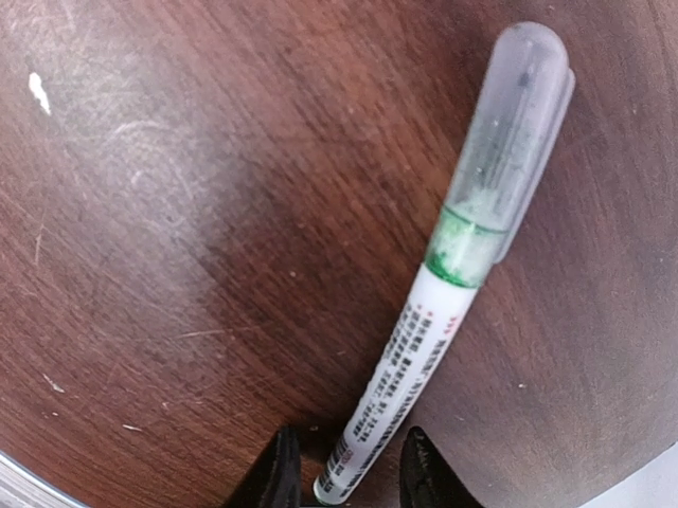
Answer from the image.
Q: how far from the white pen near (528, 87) are the gripper tips right now
Use centimeters.
A: 9.6 cm.
